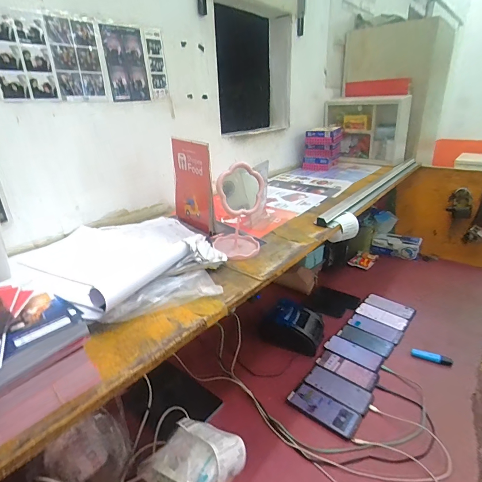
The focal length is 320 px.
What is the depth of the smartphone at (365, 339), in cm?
102.5
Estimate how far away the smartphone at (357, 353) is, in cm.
97.4
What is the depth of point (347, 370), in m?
0.90
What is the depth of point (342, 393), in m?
0.85
